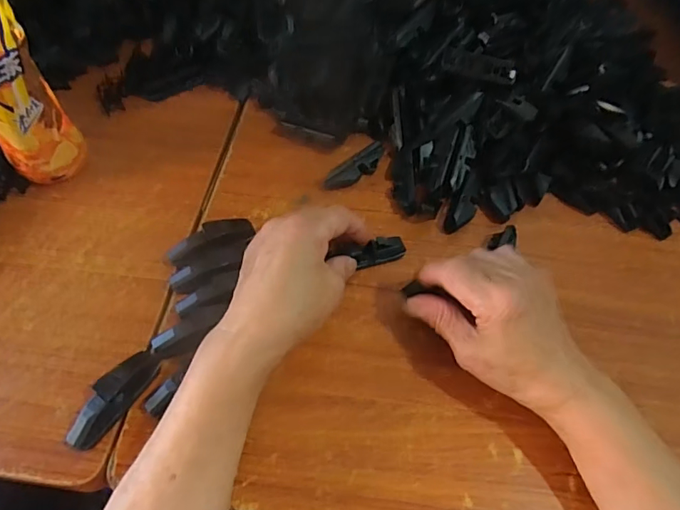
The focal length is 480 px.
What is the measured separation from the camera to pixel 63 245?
42.2 centimetres

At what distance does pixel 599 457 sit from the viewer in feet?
0.96

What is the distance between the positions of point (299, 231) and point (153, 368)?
0.15 m

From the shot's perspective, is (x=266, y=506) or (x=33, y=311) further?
(x=33, y=311)

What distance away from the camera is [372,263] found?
404 millimetres

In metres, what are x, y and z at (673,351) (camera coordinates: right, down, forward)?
(0.270, 0.078, 0.384)

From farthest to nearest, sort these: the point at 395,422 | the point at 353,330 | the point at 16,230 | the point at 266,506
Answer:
the point at 16,230
the point at 353,330
the point at 395,422
the point at 266,506

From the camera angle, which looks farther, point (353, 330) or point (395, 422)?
point (353, 330)

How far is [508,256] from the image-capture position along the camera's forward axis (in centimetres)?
36.3

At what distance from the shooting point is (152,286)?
39.7 cm

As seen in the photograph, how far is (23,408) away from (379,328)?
0.27 metres

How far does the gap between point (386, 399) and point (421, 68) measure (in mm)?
332

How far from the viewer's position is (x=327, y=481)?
1.041 ft

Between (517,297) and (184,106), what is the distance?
40.7cm

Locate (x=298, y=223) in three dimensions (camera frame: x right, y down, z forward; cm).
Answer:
(-2.9, -2.2, 33.1)

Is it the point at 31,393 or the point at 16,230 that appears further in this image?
the point at 16,230

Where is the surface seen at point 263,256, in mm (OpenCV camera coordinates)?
(-53, 1, 329)

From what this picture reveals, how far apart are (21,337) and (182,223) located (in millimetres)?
154

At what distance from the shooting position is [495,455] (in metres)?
0.33

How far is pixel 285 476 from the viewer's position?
318 mm

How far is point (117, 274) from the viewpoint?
1.325 ft

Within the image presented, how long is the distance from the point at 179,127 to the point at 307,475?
1.216ft

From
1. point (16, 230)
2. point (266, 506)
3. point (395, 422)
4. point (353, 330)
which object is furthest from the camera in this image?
point (16, 230)
